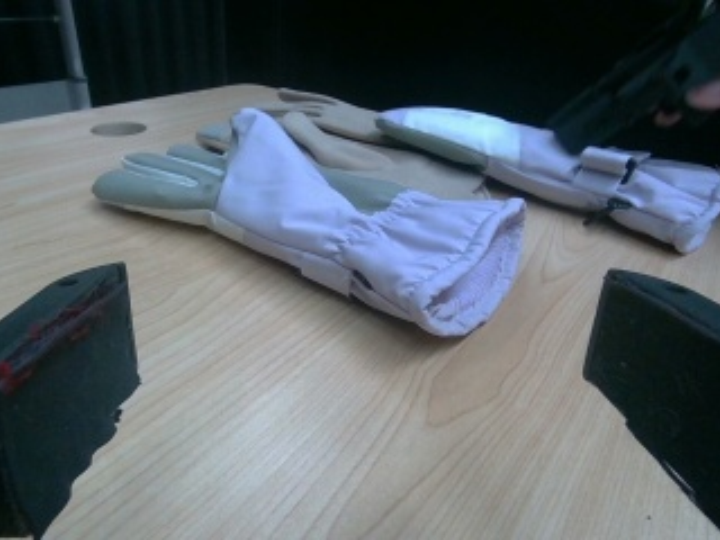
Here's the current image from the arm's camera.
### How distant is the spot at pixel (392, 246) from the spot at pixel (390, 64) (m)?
0.550

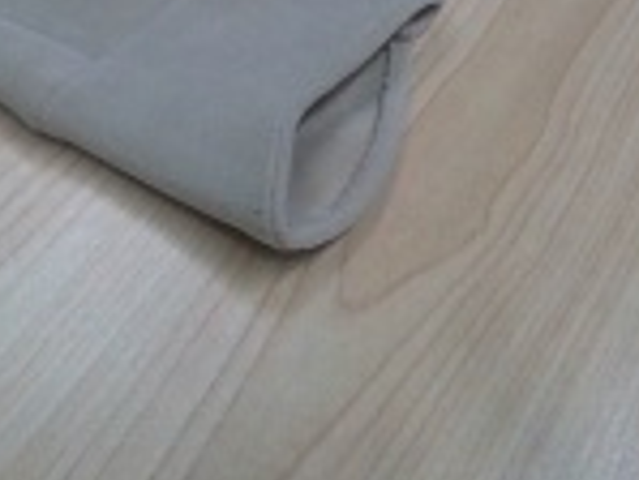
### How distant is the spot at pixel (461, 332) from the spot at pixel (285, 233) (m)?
0.033

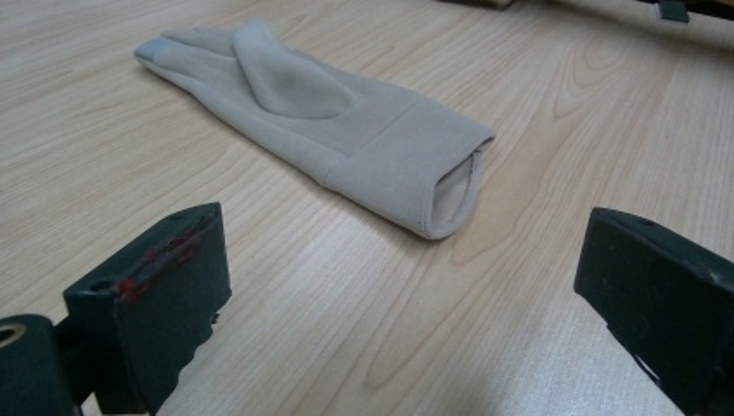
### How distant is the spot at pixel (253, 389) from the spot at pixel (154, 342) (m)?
0.062

